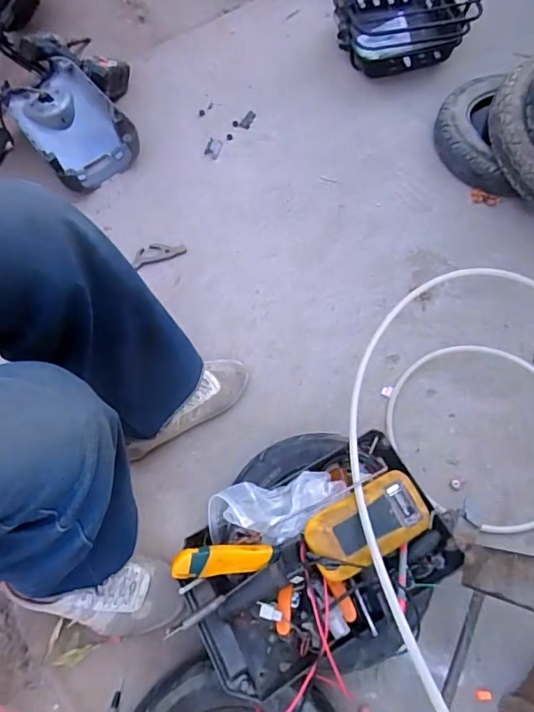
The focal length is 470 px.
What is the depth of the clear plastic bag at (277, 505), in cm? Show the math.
Edges: (207, 517), (344, 492)
Physical size across the line of sight ≈ 19.1 cm
Apparent size = √((344 - 207)² + (517 - 492)²) = 139 px
Distance from the camera = focal length × physical size / apparent size = 470 × 19.1 / 139 = 64.6 cm
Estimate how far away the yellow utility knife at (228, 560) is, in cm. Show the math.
Edges: (171, 566), (272, 554)
Physical size across the line of sight ≈ 13.5 cm
Apparent size = √((272 - 171)² + (566 - 554)²) = 102 px
Distance from the camera = focal length × physical size / apparent size = 470 × 13.5 / 102 = 62.2 cm
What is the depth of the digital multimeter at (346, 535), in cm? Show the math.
Edges: (311, 555), (418, 491)
Physical size across the line of sight ≈ 16.5 cm
Apparent size = √((418 - 311)² + (555 - 491)²) = 125 px
Distance from the camera = focal length × physical size / apparent size = 470 × 16.5 / 125 = 62.0 cm
